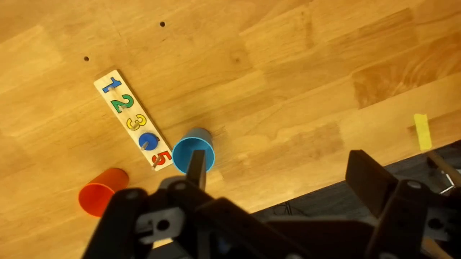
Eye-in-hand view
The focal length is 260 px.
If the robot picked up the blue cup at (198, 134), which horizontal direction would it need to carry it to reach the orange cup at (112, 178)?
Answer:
left
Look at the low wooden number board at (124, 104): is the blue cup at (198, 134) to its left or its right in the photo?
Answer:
right
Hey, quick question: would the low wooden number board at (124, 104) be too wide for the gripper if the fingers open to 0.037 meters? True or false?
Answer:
True.
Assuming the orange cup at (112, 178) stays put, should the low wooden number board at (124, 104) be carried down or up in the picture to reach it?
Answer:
down
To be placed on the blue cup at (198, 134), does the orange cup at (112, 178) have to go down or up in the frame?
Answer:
up
